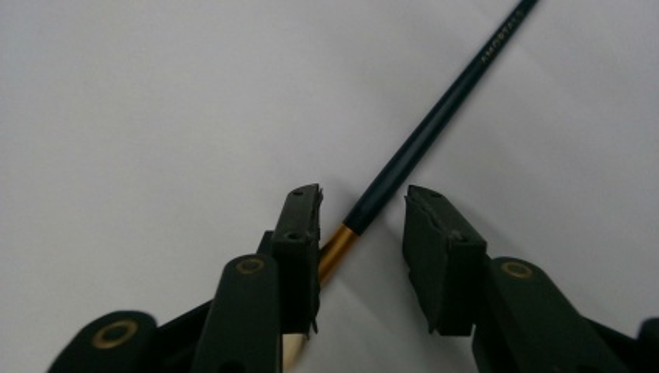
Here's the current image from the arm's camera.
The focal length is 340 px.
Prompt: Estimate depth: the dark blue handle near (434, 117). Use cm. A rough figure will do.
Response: It's roughly 11 cm from the lens.

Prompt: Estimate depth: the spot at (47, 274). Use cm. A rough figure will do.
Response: The spot at (47, 274) sits about 13 cm away.

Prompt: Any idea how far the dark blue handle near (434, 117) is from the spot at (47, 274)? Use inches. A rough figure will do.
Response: approx 6 in

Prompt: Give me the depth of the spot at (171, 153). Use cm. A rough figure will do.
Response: Depth: 13 cm.

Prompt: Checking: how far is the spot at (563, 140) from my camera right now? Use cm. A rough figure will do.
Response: Depth: 11 cm.

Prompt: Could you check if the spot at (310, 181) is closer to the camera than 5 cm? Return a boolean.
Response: False

